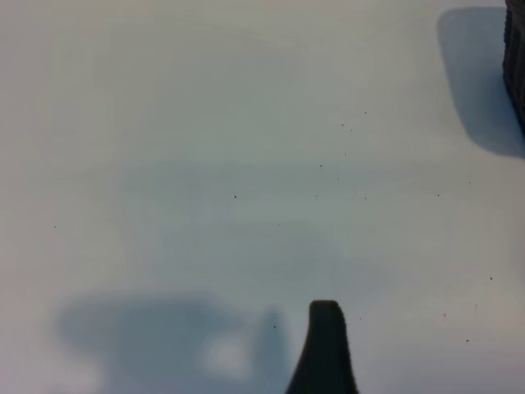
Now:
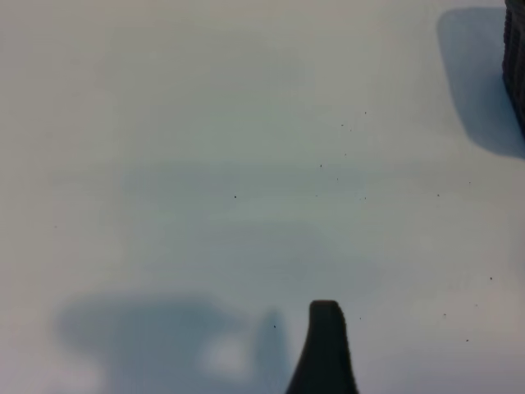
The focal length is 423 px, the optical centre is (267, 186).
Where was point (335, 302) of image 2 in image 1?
[335, 302]
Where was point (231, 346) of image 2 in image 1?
[231, 347]
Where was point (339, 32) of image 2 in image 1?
[339, 31]
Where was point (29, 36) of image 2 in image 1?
[29, 35]
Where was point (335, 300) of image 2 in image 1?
[335, 300]
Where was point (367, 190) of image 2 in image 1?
[367, 190]
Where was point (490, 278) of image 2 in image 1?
[490, 278]
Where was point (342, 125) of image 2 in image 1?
[342, 125]
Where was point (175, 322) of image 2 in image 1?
[175, 323]
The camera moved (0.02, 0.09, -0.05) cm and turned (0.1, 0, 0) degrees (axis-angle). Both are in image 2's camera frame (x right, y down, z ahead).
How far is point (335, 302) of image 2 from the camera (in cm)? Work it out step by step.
In image 1: (335, 302)
Lens distortion: small
Corrected for the turn = (335, 302) rotated by (-0.1, 0, 0) degrees = (335, 303)
Disparity in y = 303 - 302 = 1 px, too small to triangulate
Depth ≈ 30.9 cm
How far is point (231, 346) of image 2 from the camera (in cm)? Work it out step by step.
In image 1: (231, 347)
Lens distortion: small
Corrected for the turn = (231, 347) rotated by (-0.1, 0, 0) degrees = (231, 348)
Disparity in y = 348 - 346 = 2 px, too small to triangulate
Depth ≈ 29.5 cm
